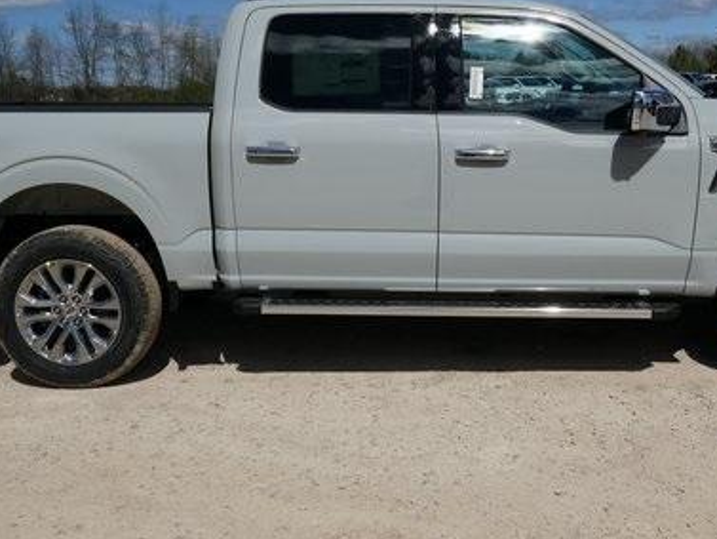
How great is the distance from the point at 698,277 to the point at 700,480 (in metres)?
1.34

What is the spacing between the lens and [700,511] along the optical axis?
141 inches

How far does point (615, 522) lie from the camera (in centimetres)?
353

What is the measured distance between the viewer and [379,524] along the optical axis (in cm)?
357

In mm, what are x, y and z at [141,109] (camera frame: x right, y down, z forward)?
(-1159, -859, 4956)

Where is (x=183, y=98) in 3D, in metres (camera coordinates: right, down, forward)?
(-1.59, -1.57, 8.42)

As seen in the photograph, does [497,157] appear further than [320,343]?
No

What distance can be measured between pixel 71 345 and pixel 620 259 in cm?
299

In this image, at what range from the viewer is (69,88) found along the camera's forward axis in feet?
40.7

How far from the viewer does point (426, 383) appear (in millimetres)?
5010

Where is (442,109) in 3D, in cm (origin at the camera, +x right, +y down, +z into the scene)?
(44, -84, 475)

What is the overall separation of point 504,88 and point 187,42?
7.26 m

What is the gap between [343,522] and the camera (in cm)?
359

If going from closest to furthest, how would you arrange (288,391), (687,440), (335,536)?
(335,536)
(687,440)
(288,391)

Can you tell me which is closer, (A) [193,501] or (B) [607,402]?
(A) [193,501]

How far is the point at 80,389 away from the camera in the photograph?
16.8ft

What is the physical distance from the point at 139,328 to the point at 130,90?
643 centimetres

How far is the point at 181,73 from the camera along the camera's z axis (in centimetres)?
1015

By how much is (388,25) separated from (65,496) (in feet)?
9.04

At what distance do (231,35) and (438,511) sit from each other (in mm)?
2726

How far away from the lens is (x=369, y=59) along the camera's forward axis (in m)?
4.81

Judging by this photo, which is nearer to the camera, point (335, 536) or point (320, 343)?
point (335, 536)

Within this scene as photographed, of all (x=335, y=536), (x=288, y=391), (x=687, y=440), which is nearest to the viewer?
(x=335, y=536)
